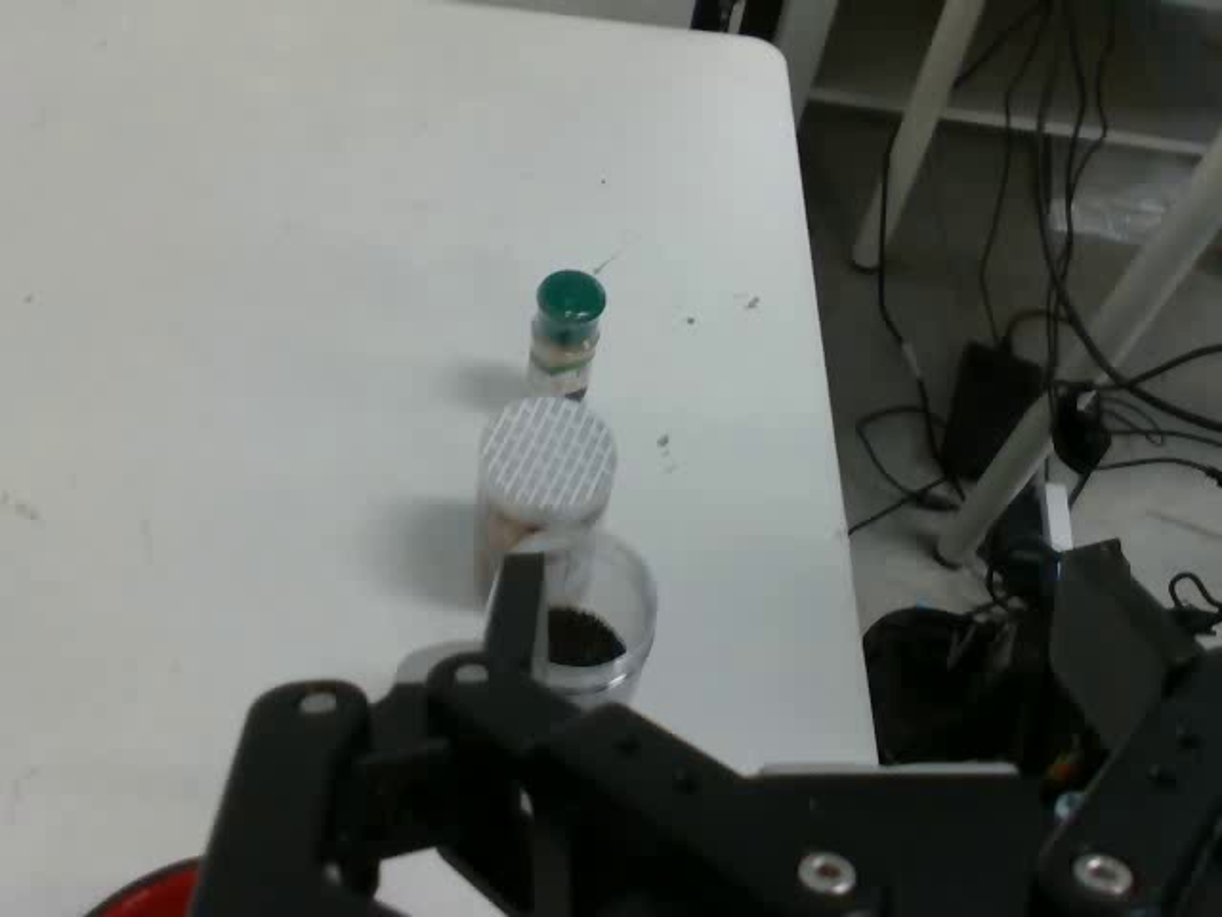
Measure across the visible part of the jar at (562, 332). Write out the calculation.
Real span ≈ 3.6 cm
Endpoints: (533, 327), (598, 339)
Apparent span = √((598 - 533)² + (339 - 327)²) = 66 px
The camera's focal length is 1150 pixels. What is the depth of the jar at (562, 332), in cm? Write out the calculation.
Distance from the camera = focal length × real span / apparent span = 1150 × 3.6 / 66 = 62.7 cm
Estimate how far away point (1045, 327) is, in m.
1.527
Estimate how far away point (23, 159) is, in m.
0.747
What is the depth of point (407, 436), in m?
0.666
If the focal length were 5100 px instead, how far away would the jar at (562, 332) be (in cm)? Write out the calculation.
Distance from the camera = focal length × real span / apparent span = 5100 × 3.6 / 66 = 278.2 cm
